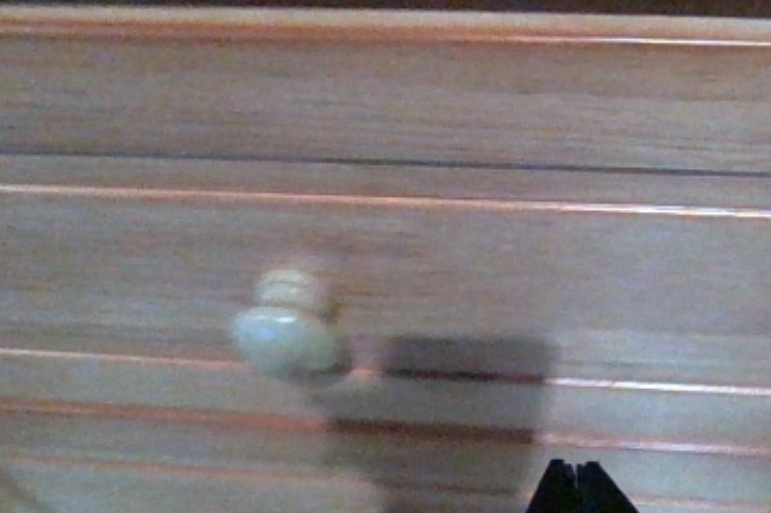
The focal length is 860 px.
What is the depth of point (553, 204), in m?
0.16
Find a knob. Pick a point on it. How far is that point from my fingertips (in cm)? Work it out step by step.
Where the fingertips would meet: at (566, 494), depth ≈ 10.0 cm
Knob: at (286, 335), depth ≈ 18.6 cm
Ahead = object depth - fingertip depth = 18.6 - 10.0 = 8.6 cm
Right of the fingertips ≈ -5.4 cm
Down from the fingertips ≈ -1.5 cm
Total distance = √(ahead² + right² + down²) = √(8.6² + (-5.4)² + (-1.5)²) = 10.3 cm
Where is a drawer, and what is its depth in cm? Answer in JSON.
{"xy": [233, 486], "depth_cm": 29.7}
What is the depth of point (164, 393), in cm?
24.0
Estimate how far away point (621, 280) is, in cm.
17.8
